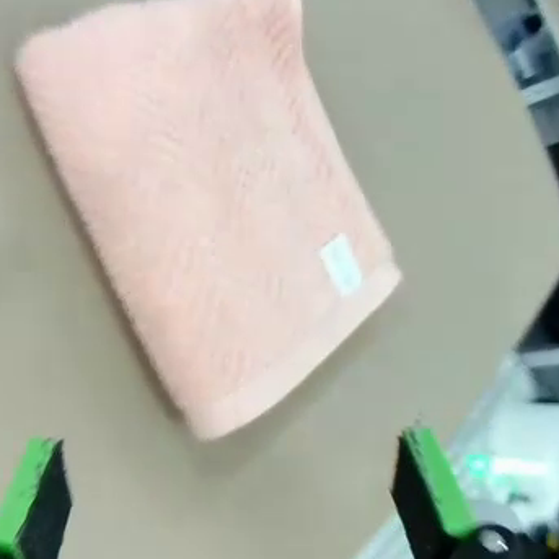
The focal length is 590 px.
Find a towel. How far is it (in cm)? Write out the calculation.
Location: (240, 240)
Endpoints: (145, 1), (294, 386)
Span in pixels = √((294 − 145)² + (386 − 1)²) = 413 px
Real span ≈ 24.8 cm
Distance from the camera = focal length × real span ÷ span in pixels = 590 × 24.8 ÷ 413 = 35.4 cm
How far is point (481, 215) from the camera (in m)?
0.633
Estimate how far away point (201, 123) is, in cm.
34.2
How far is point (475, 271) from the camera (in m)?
0.603
